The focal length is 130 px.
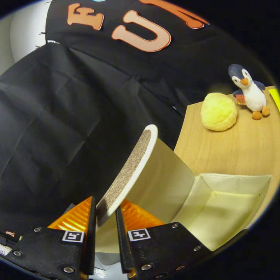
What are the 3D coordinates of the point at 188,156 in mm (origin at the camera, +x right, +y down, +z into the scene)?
(225, 83, 551)

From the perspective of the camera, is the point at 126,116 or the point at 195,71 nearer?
the point at 195,71

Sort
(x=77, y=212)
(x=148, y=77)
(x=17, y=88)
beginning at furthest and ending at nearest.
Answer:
(x=148, y=77)
(x=17, y=88)
(x=77, y=212)

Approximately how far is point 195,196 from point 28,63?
1294 mm

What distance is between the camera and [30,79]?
55.8cm

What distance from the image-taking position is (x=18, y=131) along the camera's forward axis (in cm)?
52.5

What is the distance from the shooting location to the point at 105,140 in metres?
0.872

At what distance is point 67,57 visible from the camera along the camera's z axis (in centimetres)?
69.3

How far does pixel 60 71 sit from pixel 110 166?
91.4 cm

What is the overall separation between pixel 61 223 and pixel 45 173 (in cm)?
78.2

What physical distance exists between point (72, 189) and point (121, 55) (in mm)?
1148

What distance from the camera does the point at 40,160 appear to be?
607 mm

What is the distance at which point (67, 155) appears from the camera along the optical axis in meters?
0.715

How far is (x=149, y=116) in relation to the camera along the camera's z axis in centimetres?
96.9

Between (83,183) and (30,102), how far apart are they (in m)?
0.748

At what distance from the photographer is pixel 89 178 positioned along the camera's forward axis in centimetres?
79.2

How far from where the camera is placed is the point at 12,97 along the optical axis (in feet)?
1.594

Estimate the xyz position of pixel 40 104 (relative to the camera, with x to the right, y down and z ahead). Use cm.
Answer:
(-62.1, -28.3, 61.9)

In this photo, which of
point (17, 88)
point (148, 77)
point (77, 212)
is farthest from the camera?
point (148, 77)

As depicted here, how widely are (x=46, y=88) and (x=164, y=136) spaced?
99.4cm

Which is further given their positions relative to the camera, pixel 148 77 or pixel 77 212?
pixel 148 77

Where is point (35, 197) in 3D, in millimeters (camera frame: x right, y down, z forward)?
(-666, 458, 556)
